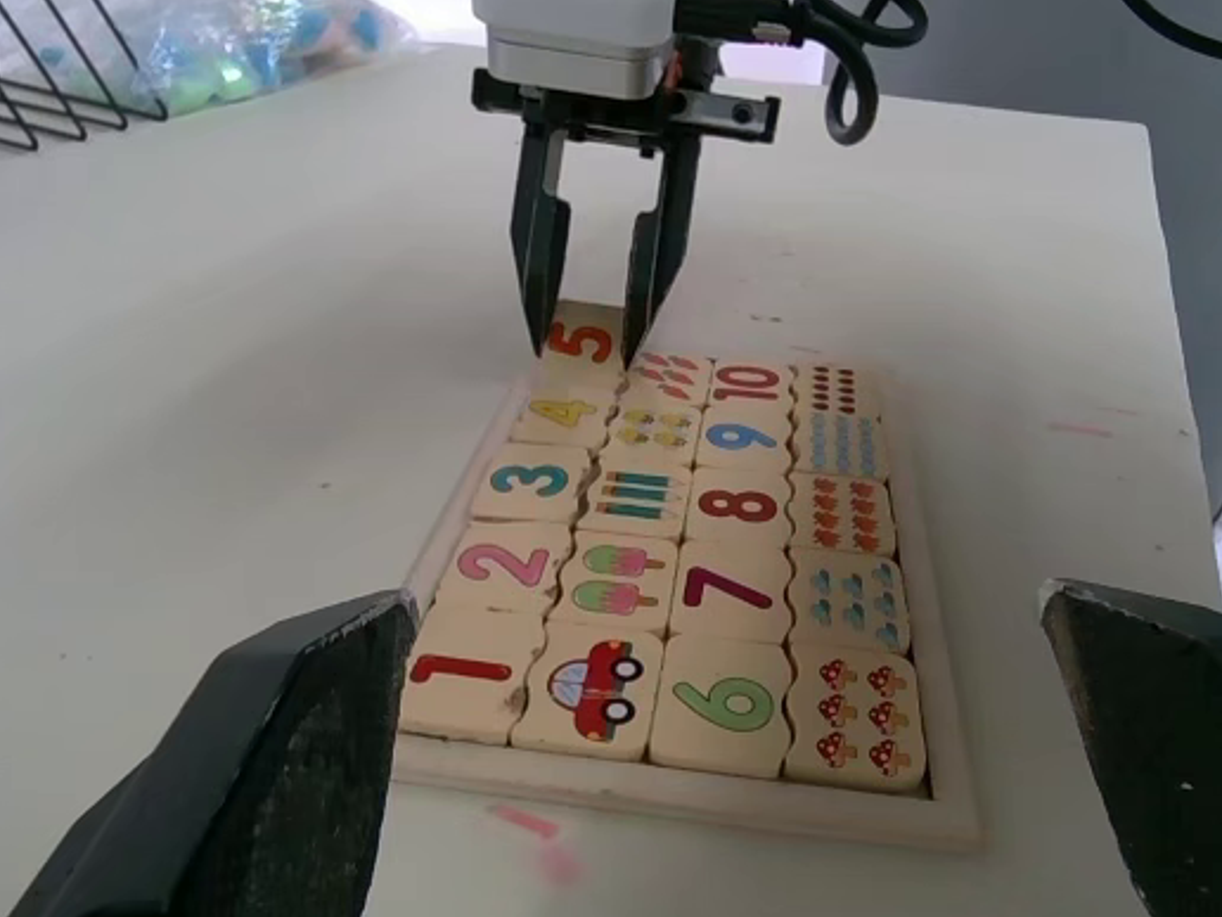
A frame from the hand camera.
Report the vector from the camera to the tile as three numbers in cm, with axes x right, y down, z forward.
-1.0, 3.6, 20.3

